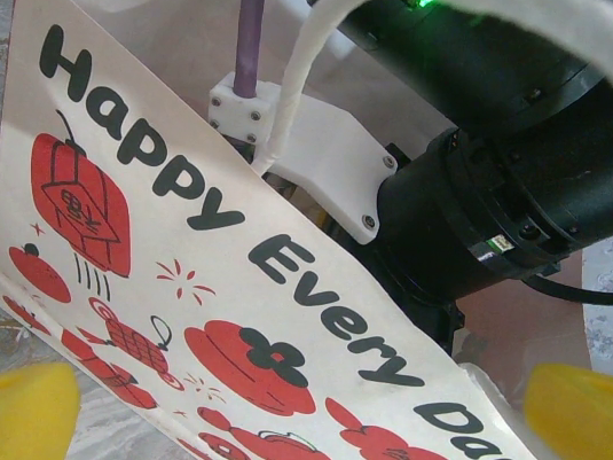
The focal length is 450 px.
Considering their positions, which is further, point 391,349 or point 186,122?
point 391,349

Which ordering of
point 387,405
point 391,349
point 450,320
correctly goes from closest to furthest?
point 391,349
point 387,405
point 450,320

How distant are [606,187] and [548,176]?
0.047 ft

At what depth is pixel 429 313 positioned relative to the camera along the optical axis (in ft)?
0.58

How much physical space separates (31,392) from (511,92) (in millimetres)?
117

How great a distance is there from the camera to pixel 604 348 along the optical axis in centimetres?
67.4

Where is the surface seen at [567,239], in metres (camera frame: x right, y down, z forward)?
(0.079, 0.003, 0.137)

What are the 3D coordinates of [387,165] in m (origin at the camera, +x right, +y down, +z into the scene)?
(0.034, -0.027, 0.191)

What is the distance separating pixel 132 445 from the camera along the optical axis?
0.992ft

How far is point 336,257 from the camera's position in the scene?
0.392ft

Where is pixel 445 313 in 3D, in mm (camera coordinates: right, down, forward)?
(56, 34, 183)

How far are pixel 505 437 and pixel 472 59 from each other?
0.401 ft

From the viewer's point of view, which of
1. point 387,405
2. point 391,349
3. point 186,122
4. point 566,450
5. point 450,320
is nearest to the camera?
point 566,450

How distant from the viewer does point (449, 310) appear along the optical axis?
18.5 centimetres

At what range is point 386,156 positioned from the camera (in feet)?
0.63

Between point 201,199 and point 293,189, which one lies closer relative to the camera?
point 201,199

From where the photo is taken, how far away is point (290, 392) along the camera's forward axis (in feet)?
0.59

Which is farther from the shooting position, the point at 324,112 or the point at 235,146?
the point at 324,112

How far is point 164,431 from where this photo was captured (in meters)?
0.30

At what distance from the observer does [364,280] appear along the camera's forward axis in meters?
0.12

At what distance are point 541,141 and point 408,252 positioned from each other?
59 millimetres

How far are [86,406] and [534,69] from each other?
317 mm
